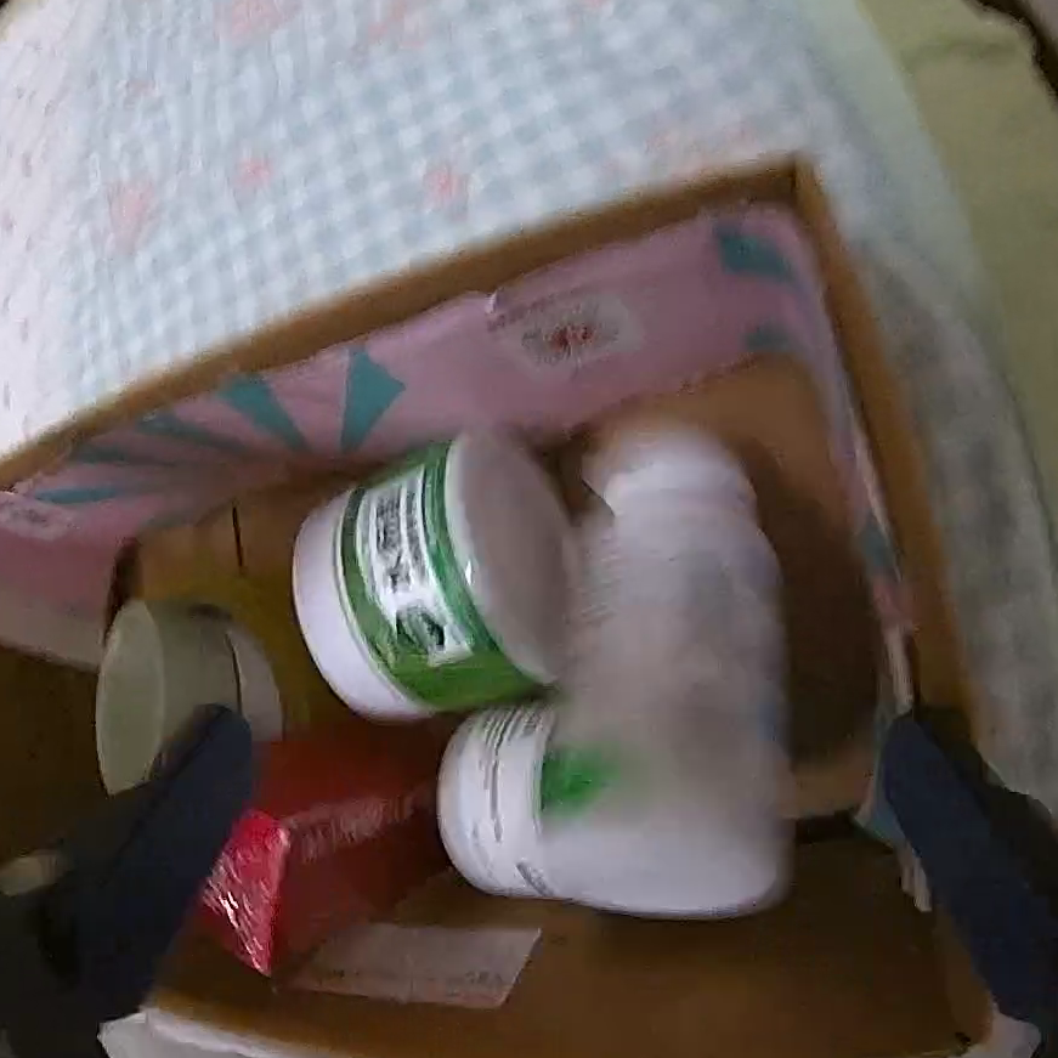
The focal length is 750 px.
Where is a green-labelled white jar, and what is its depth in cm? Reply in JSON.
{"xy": [430, 584], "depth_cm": 16.5}
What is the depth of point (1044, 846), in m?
0.067
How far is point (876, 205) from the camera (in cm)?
19.9
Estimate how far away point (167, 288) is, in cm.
30.0
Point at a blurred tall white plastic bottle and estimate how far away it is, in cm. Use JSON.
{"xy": [685, 706], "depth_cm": 14.8}
